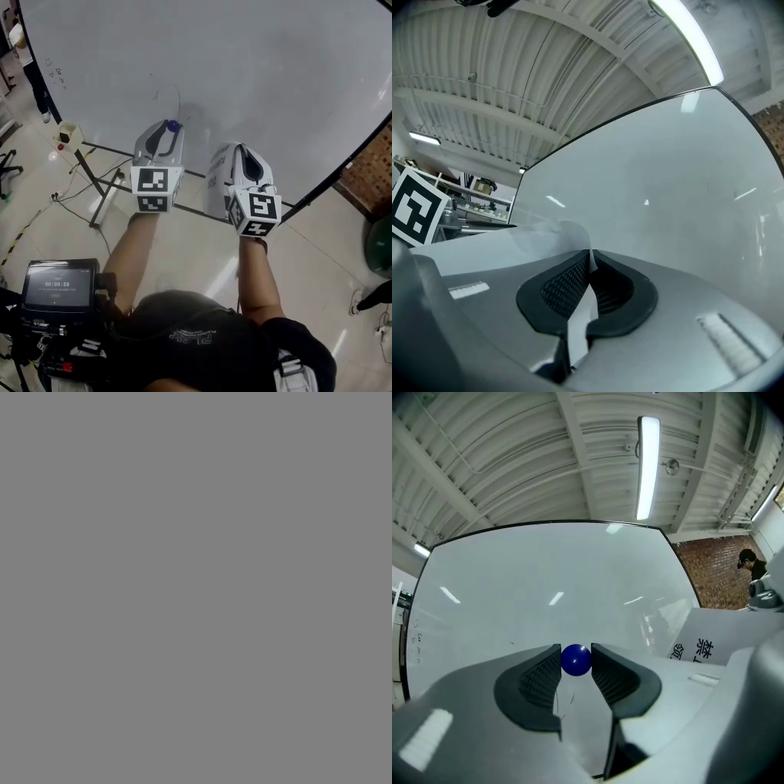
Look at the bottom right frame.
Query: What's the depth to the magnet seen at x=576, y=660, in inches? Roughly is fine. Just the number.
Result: 3
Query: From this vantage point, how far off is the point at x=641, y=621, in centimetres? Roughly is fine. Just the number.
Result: 29
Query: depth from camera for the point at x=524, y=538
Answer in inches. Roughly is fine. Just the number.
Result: 13
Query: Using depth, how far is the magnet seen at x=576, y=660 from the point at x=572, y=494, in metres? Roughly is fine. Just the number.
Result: 1.70
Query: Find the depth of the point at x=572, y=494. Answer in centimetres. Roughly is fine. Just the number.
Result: 122
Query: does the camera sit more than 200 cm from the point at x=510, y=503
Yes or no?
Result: No
